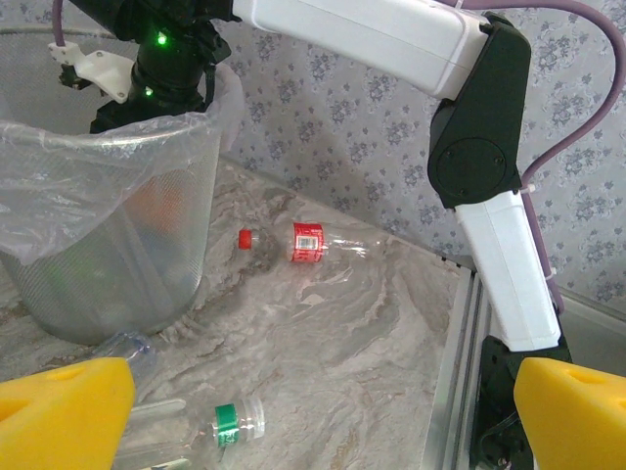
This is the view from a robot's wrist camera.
| camera proximity the spot at 397,326 vs the spot at 373,28 | spot at 373,28 |
| the spot at 360,118 or the spot at 104,186 in front | spot at 104,186 |
| the spot at 379,397 distance from lens (inches) | 18.5 |
| depth of the spot at 496,404 (inches) | 18.8 |
| the spot at 184,378 z-depth (inches) | 17.2 |
| point-to-point distance the spot at 373,28–the spot at 184,378 (inches) | 15.8 |
| measured distance the spot at 360,118 to the spot at 397,326 (inches) | 15.2 |
